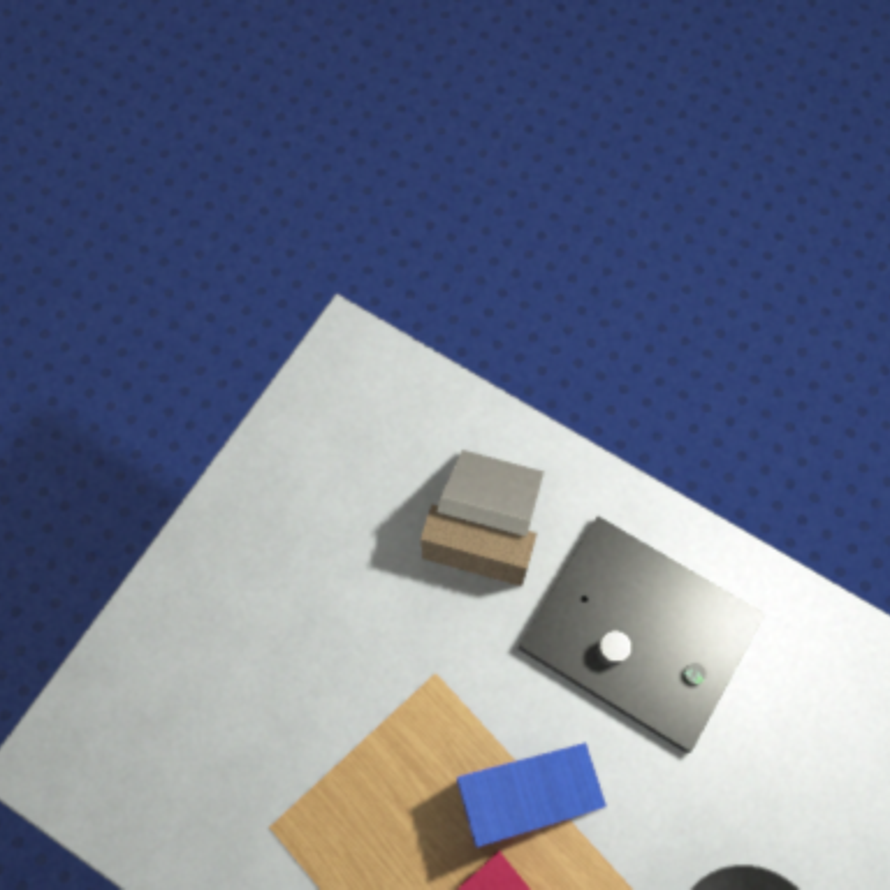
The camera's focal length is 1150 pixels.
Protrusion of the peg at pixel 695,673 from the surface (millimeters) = 9
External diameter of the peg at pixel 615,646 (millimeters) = 27
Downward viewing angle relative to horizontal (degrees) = 71
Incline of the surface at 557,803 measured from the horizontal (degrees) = 28
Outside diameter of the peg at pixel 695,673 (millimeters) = 19
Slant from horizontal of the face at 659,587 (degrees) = 0
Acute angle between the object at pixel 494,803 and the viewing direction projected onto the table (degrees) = 73
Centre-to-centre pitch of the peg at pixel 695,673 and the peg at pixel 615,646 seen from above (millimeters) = 78
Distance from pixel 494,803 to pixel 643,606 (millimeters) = 232
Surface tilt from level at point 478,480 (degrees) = 48
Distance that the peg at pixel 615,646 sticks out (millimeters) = 29
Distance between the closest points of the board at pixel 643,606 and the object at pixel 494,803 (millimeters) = 40
